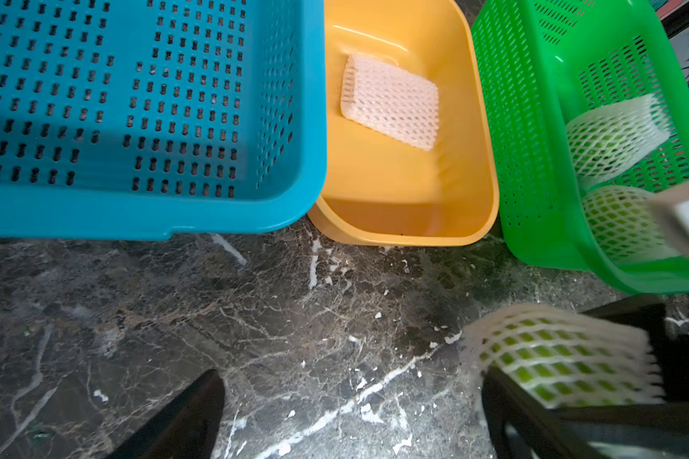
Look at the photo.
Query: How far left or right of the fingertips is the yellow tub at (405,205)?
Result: Right 5.3 centimeters.
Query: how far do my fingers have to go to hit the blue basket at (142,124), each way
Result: Left 15.7 centimeters; up 6.4 centimeters; forward 15.2 centimeters.
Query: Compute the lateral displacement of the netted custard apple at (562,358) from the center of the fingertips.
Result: Right 11.1 centimeters.
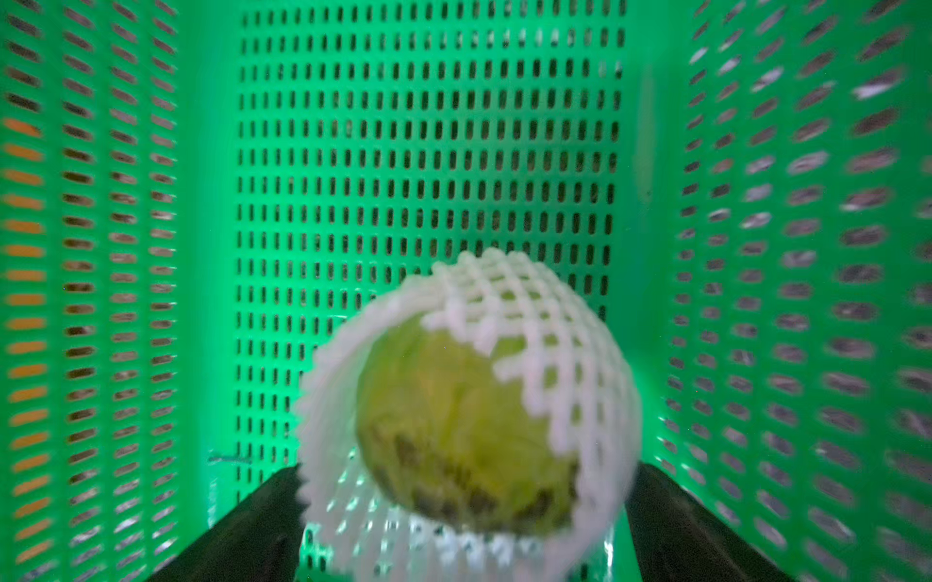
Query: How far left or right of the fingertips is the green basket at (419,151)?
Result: Left 1.9 centimeters.
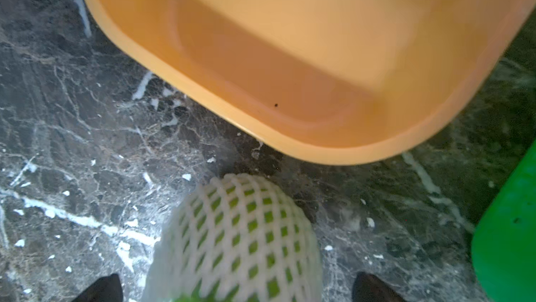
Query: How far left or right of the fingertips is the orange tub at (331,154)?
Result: Right 3.4 centimeters.
